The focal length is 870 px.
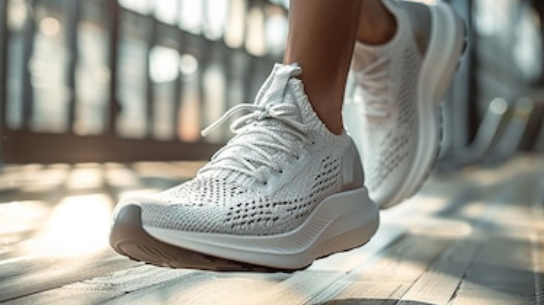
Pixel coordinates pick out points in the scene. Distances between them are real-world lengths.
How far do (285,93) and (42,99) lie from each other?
3729 millimetres

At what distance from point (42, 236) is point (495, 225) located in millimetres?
658

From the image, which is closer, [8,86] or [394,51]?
[394,51]

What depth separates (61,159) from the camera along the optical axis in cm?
404

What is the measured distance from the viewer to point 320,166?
665 mm

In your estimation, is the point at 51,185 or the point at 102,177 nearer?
the point at 51,185

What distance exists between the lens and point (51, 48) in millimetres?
4362

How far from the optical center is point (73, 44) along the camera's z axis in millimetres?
4425

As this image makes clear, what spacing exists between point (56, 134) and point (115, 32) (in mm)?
763

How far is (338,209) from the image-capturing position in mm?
671

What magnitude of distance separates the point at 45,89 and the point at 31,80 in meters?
0.17

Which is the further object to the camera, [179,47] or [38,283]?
[179,47]

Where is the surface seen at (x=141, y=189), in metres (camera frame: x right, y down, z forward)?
(-0.30, 0.09, 2.04)

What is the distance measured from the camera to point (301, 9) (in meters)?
0.67

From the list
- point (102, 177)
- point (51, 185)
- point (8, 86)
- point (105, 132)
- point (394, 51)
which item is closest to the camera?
point (394, 51)

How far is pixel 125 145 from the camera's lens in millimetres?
4698

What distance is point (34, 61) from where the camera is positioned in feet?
13.6

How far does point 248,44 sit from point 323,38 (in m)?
5.19

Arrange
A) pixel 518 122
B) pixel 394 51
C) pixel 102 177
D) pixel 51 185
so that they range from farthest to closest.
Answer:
1. pixel 518 122
2. pixel 102 177
3. pixel 51 185
4. pixel 394 51

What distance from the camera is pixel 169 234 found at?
566mm

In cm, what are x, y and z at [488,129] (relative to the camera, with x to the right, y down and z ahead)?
(127, -13, 510)

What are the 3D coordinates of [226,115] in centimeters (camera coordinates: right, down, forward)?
(-4, -3, 68)

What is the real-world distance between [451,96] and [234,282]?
182 inches
